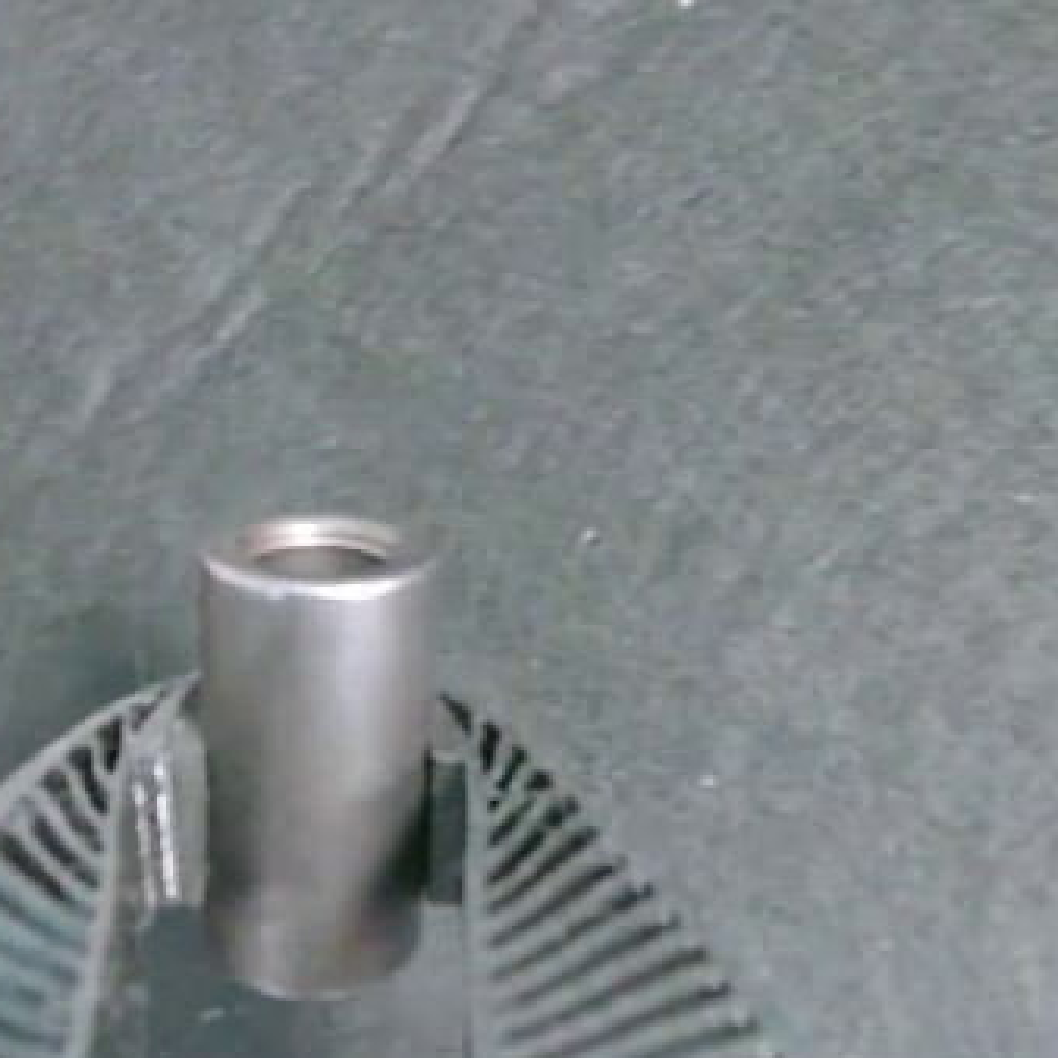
> Ignore everything else; how wide is the dark metal sleeve, in cm? Just the number.
1.8
> Check the length of the dark metal sleeve. (Unit: cm) Just the number.
4.2
